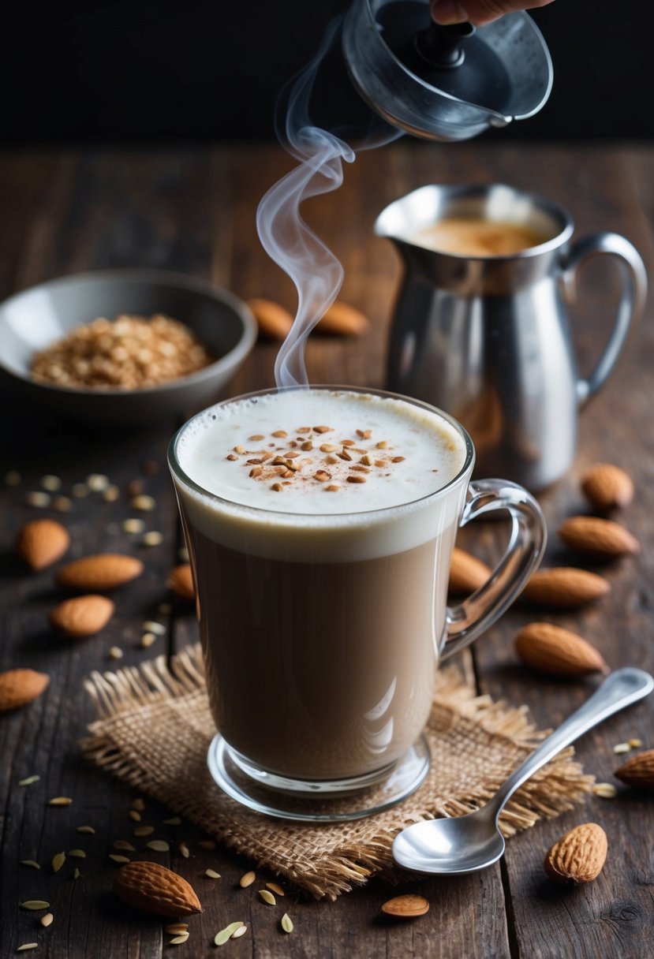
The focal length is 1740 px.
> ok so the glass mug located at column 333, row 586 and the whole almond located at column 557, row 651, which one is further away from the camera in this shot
The whole almond.
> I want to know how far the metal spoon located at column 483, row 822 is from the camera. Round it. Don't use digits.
Fifty-one centimetres.
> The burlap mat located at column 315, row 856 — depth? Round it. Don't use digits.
Fifty centimetres.
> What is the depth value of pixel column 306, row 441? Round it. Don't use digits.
Fifty-one centimetres.
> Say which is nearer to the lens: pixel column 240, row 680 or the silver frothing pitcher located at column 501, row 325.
Pixel column 240, row 680.
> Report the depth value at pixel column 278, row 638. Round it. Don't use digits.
Fifty centimetres.
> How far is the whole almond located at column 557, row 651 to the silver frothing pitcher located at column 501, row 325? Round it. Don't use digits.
Fourteen centimetres.
